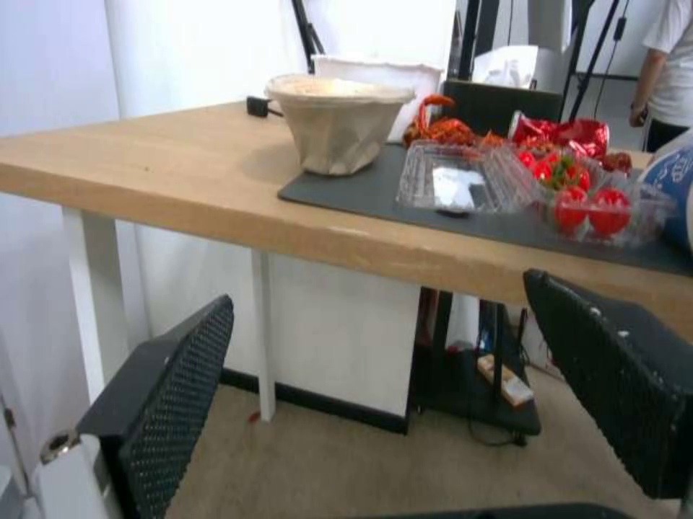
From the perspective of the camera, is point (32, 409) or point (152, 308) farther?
point (152, 308)

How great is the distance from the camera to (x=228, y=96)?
923 millimetres

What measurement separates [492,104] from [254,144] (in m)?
0.480

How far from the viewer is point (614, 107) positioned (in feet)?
7.748

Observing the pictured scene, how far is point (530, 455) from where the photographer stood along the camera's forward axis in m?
1.086

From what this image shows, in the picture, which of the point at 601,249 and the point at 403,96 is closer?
the point at 601,249

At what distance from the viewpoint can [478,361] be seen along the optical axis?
4.180ft

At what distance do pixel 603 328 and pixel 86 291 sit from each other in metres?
0.494

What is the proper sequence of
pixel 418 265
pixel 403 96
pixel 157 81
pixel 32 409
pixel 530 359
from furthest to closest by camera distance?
pixel 530 359 → pixel 157 81 → pixel 32 409 → pixel 403 96 → pixel 418 265

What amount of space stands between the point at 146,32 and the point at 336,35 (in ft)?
1.697

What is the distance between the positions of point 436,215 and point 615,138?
2.854m

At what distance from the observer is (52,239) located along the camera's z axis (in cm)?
81.6

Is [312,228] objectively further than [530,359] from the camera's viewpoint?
No

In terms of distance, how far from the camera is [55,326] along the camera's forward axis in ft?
2.774

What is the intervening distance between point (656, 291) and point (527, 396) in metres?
1.040

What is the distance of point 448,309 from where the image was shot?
108.3 centimetres

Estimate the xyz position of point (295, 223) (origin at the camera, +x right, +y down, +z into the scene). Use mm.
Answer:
(-38, -24, 271)

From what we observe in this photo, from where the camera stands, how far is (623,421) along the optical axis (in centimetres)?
8.2

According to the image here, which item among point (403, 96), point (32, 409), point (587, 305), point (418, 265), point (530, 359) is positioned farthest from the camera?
point (530, 359)

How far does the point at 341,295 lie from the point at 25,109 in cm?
78.4

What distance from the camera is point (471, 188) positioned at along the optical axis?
34.6 centimetres

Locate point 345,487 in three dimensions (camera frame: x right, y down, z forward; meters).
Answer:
(0.002, 0.451, 0.958)

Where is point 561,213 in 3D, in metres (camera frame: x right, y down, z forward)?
(0.166, -0.031, 0.268)
